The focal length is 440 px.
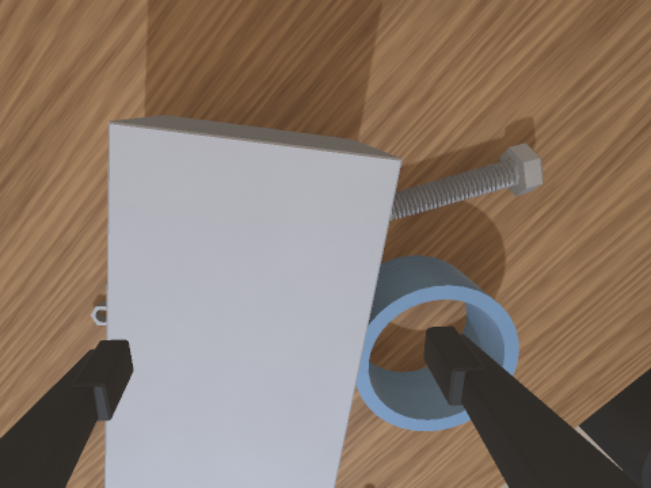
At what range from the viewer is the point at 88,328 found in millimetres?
267

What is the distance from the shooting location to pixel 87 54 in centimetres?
22.1

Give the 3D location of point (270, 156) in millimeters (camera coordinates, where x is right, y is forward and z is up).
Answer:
(-20, 158, 31)

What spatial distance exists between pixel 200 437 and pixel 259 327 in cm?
6.0

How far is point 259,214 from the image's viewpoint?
16.4 cm

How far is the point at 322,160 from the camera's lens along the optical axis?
0.16 metres

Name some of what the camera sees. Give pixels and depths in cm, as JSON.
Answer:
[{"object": "bolt", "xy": [497, 176], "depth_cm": 25.4}, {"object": "nut", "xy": [98, 315], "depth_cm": 26.2}, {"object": "box", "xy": [239, 298], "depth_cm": 17.3}]

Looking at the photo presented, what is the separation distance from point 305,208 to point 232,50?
0.390 feet

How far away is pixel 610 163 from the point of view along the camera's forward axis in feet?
0.92

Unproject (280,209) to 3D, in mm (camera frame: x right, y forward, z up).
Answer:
(-17, 164, 13)

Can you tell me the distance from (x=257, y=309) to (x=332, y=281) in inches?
1.28

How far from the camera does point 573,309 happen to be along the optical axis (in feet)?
1.02

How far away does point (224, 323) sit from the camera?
17.5 centimetres

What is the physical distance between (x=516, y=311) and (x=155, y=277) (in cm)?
23.7

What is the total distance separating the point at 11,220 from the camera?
240 mm
